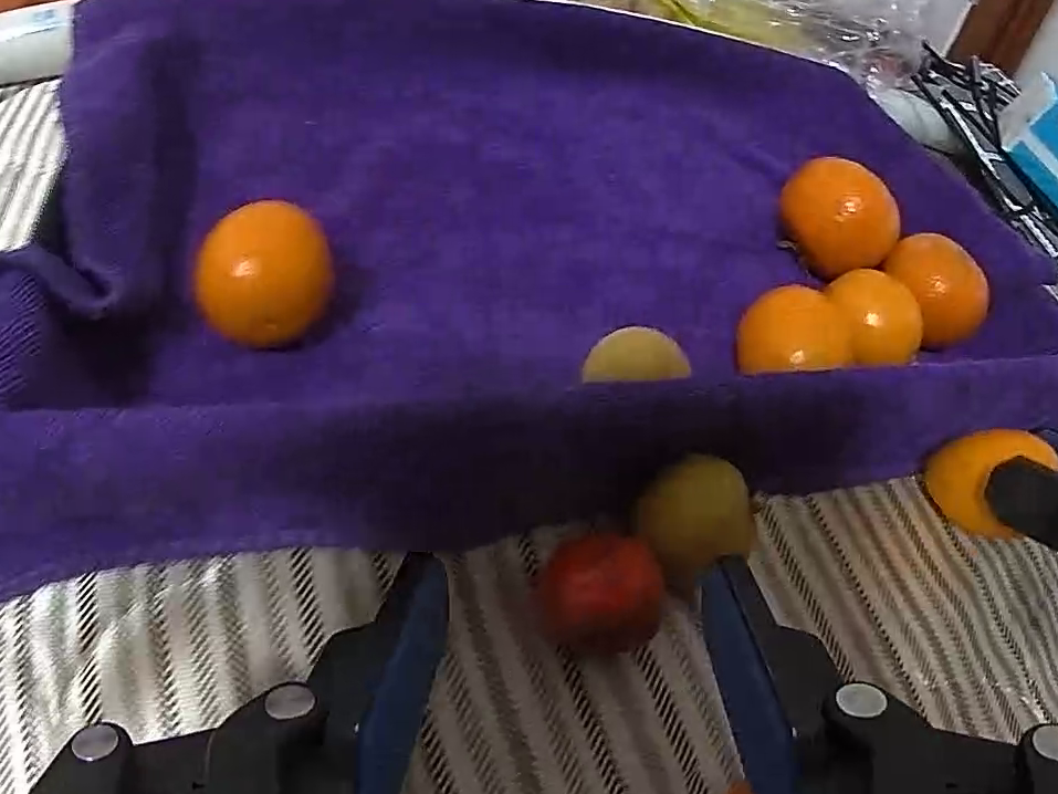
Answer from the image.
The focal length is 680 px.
**To land on the purple terry towel at x=523, y=177, should the small red fruit at x=603, y=591 move up or down on screen?**
up

**With respect to the purple terry towel at x=523, y=177, where is the small red fruit at x=603, y=591 in depth from the camera: closer or farther?**
closer

**Is the small red fruit at x=603, y=591 too wide to fit between gripper fingers that open to 0.4 inches? Yes or no?**
yes

